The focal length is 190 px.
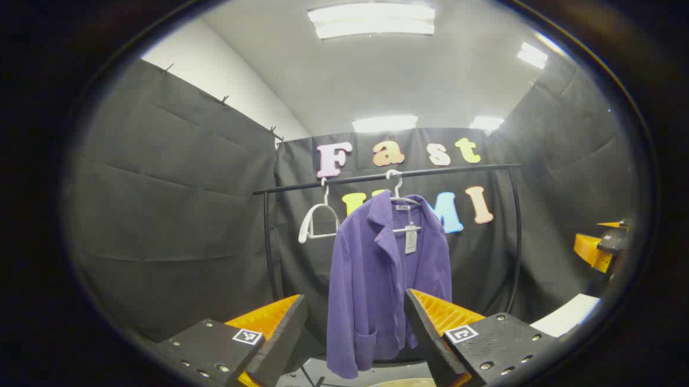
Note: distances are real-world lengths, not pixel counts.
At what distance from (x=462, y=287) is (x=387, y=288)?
2.689ft

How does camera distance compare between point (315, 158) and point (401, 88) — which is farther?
point (401, 88)

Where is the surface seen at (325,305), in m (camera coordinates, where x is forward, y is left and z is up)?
(0.989, 0.128, -0.804)

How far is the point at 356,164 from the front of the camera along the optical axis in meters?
1.420

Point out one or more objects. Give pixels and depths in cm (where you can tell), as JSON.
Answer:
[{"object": "purple jacket", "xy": [378, 279], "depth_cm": 45.0}, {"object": "black clothes rail", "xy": [384, 177], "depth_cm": 56.5}, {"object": "empty white hanger", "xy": [318, 221]}]

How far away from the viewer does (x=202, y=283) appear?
62.8cm

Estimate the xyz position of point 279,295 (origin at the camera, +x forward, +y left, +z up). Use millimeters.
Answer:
(1024, 441, -766)

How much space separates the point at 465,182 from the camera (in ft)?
3.668

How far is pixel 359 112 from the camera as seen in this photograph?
278.1 centimetres

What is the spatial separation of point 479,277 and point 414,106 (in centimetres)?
272.3

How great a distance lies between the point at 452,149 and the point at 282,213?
144.1 cm

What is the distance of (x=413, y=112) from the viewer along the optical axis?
2.661m

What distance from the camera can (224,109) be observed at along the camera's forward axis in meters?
1.026

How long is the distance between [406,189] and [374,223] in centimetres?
86.5

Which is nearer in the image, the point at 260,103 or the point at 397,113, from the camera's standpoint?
the point at 260,103

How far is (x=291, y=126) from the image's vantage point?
8.002 ft

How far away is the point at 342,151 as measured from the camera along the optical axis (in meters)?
1.460

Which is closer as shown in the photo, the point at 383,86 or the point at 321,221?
the point at 321,221
